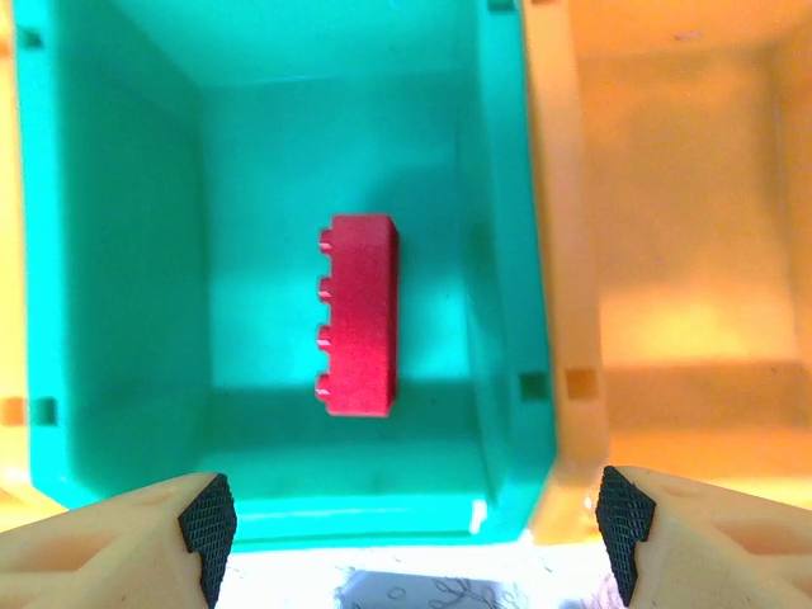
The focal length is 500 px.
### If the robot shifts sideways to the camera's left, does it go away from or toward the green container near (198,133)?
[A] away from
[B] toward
B

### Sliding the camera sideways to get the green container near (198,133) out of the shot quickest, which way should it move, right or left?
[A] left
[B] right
B

